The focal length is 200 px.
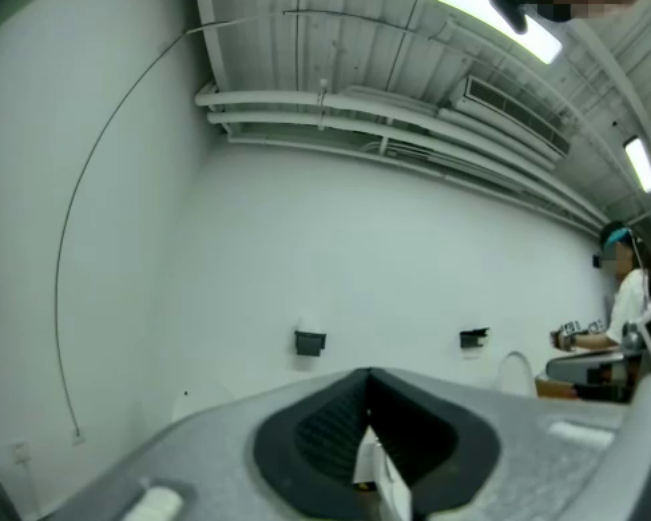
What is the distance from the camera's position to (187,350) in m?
1.22

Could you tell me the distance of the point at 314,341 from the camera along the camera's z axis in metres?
1.20

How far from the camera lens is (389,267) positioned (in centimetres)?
148.6

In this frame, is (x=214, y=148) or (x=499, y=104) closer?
(x=499, y=104)

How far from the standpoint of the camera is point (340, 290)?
4.634 ft

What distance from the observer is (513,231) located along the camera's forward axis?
1.71 m

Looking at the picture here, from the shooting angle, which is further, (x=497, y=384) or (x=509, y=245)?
(x=509, y=245)

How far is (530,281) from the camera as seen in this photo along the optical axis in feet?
4.95

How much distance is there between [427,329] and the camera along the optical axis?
1333 millimetres

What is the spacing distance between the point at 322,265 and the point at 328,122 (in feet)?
3.86

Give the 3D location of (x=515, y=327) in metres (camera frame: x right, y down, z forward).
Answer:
(1.773, 0.638, 1.339)

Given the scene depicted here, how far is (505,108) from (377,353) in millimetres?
2433

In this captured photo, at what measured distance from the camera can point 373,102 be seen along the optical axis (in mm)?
1308

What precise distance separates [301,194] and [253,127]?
40.71 inches

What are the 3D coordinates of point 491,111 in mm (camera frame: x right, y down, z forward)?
(1373, -1347, 1168)

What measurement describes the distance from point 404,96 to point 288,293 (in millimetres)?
1872

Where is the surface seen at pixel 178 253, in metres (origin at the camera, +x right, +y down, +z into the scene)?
(-1.151, -0.066, 1.445)

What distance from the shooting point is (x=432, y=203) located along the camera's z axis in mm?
1724

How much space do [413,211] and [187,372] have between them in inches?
85.77

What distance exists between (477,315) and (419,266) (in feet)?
2.28
